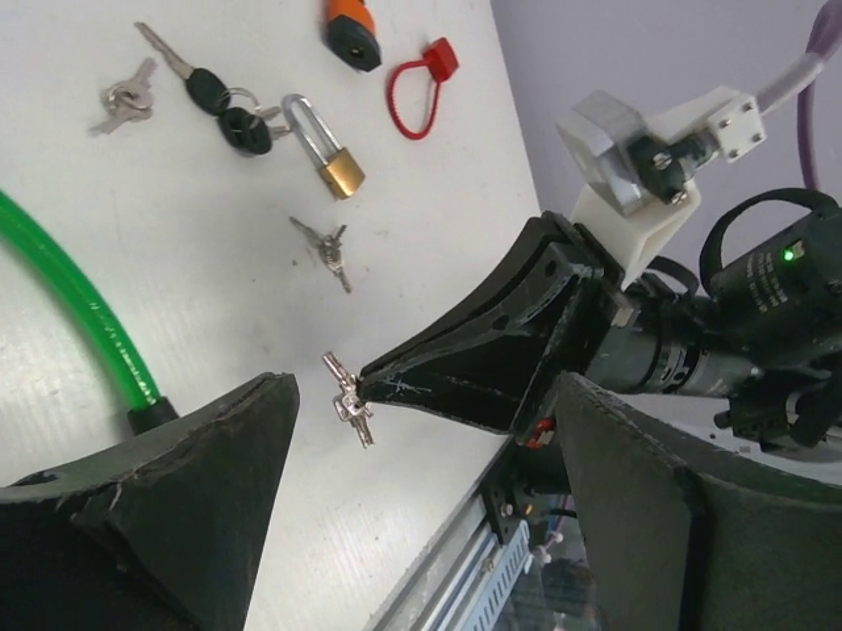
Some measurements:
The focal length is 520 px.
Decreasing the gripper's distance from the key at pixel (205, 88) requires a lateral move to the left.
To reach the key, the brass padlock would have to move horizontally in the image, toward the left.
